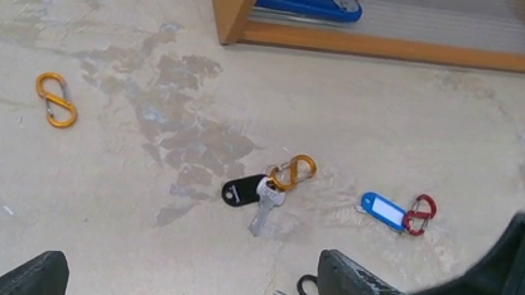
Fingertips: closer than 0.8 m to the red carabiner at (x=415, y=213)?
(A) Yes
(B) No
A
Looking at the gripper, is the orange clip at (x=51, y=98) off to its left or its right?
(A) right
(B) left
B
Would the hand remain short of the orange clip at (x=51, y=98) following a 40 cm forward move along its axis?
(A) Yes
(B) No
B
